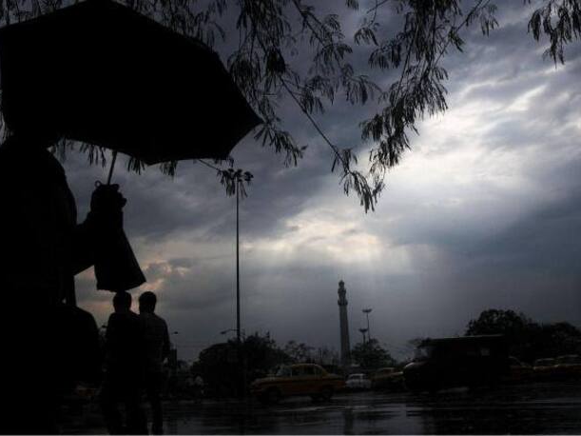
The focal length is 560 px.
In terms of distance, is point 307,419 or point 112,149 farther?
point 307,419

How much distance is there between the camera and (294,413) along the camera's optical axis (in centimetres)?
1369

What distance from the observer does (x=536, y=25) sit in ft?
17.7

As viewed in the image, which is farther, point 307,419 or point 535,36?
point 307,419

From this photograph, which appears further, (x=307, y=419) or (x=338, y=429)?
(x=307, y=419)

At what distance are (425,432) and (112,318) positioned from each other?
4.21 metres

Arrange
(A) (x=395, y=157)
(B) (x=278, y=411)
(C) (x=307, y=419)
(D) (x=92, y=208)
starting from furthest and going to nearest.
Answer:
1. (B) (x=278, y=411)
2. (C) (x=307, y=419)
3. (A) (x=395, y=157)
4. (D) (x=92, y=208)

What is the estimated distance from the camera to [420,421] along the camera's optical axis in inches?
351

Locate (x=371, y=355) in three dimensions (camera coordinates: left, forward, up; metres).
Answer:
(-9.94, 68.72, -16.91)

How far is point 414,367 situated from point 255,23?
17990 mm

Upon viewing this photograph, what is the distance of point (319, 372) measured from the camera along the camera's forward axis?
23.8m

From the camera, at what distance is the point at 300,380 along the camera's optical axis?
23.2 m

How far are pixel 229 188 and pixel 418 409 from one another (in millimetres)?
8706

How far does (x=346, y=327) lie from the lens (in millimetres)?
79579

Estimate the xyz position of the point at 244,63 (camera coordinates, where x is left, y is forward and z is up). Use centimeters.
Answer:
(42, 516, 143)

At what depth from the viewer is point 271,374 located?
24.3 m

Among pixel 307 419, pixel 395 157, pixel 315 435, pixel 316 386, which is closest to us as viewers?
pixel 395 157

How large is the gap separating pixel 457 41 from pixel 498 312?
196 ft

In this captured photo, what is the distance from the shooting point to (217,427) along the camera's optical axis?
9.60m

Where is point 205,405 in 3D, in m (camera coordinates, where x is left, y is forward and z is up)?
(3.48, 22.89, -7.68)

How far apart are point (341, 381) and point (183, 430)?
15386 millimetres

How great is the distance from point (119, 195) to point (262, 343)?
46623mm

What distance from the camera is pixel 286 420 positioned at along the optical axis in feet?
36.9
